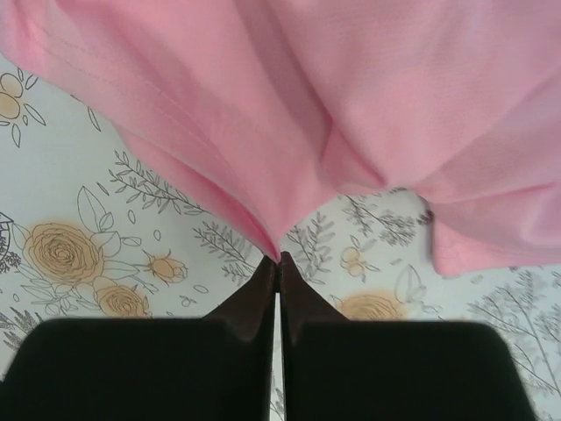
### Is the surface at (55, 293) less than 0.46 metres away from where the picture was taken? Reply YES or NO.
YES

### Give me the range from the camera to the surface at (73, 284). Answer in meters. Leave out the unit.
0.192

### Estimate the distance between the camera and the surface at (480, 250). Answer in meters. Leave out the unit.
0.169

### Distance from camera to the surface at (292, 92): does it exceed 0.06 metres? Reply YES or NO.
YES

